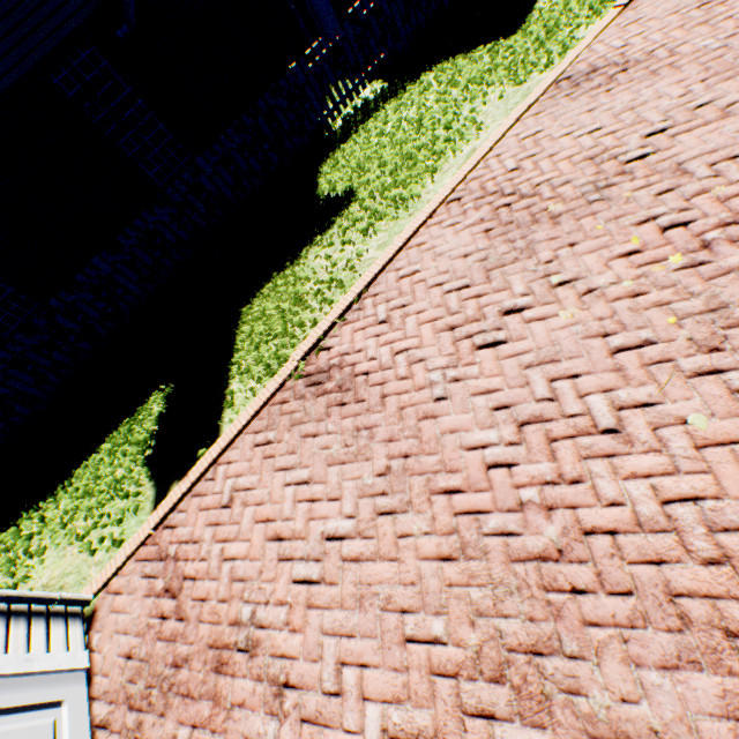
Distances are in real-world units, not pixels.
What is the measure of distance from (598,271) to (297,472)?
3448 mm

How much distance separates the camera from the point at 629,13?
5668 mm

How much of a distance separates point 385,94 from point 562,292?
7.09 m

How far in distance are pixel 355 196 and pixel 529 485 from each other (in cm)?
513

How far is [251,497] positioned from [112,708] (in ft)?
6.80

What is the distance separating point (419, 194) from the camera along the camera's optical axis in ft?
17.6

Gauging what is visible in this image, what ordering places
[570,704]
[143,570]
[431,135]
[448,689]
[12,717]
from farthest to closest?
[431,135] > [143,570] > [12,717] > [448,689] > [570,704]

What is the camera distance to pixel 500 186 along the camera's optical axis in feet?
15.3

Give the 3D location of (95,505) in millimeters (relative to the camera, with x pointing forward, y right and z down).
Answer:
(4816, -3575, 1769)

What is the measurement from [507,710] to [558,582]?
2.52ft

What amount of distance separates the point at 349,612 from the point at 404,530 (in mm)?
726

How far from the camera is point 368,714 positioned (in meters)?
2.42

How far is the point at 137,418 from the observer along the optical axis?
216 inches

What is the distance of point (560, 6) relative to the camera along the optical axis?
6.96 metres

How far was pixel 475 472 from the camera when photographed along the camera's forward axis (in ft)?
9.62

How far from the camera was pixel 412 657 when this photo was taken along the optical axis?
97.6 inches

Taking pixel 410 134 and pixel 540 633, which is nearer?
pixel 540 633

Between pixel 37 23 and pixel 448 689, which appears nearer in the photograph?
pixel 448 689

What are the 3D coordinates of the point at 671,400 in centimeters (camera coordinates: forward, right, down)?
(258, 211, 21)

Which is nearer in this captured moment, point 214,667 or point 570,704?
point 570,704

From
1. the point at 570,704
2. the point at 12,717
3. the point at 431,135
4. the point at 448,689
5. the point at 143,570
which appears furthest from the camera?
the point at 431,135

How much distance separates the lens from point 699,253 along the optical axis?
9.98 ft

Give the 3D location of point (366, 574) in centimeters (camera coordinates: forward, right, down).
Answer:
(290, -2, 161)
